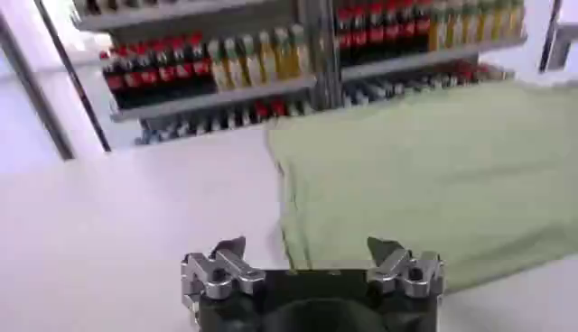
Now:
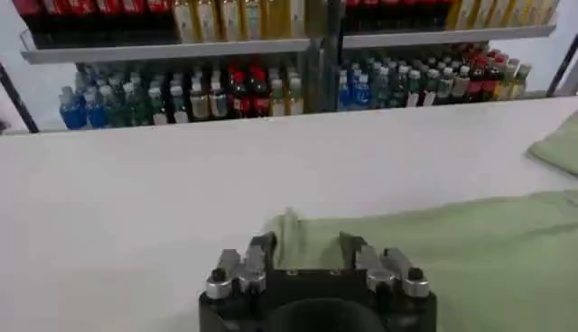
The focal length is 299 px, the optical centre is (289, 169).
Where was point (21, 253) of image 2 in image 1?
[162, 183]
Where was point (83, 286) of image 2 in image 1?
[194, 188]
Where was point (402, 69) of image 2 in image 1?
[397, 90]
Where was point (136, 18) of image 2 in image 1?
[186, 80]
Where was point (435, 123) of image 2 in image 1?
[386, 109]
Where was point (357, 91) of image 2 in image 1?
hidden
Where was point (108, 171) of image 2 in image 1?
[192, 154]
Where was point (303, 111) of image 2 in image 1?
hidden
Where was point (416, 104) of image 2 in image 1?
hidden
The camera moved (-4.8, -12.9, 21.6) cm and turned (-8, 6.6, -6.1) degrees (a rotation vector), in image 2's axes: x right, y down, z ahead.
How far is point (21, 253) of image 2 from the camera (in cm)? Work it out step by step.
Match in image 1: (162, 183)
Lens distortion: small
Corrected for the turn = (162, 183) rotated by (8, -6.6, 6.1) degrees = (120, 124)
Parallax in y = 124 - 253 = -129 px
Pixels from centre = 124 - 169 = -45 px
Depth = (focal length * move down - pixels from centre * move ahead) / parallax = (299 * (-12.9) - (-45) * 21.6) / (-129) = (-3857.1 - (-972)) / (-129) = -2885.1 / (-129) = 22.4 cm
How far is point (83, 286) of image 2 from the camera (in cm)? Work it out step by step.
Match in image 1: (194, 188)
Lens distortion: small
Corrected for the turn = (194, 188) rotated by (8, -6.6, 6.1) degrees = (155, 134)
Parallax in y = 134 - 286 = -152 px
Pixels from centre = 134 - 169 = -35 px
Depth = (focal length * move down - pixels from centre * move ahead) / parallax = (299 * (-12.9) - (-35) * 21.6) / (-152) = (-3857.1 - (-756)) / (-152) = -3101.1 / (-152) = 20.4 cm
